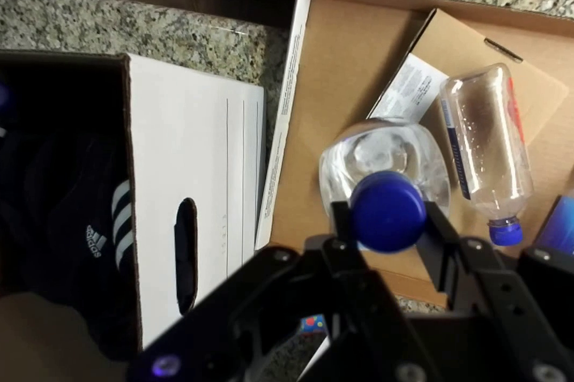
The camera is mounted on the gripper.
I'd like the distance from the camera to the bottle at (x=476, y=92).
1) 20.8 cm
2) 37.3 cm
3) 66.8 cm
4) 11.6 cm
2

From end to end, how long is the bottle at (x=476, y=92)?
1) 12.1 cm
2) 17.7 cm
2

